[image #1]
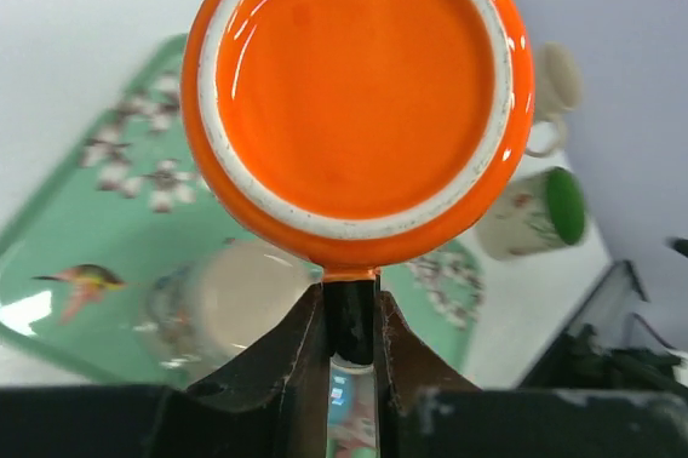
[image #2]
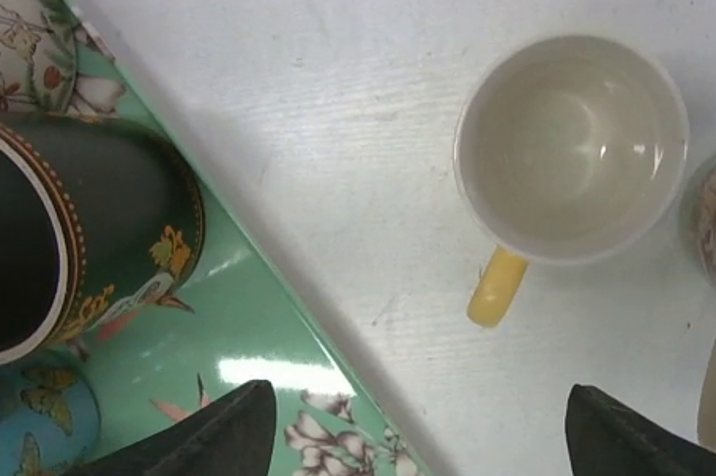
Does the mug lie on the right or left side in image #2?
right

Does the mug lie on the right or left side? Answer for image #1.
right

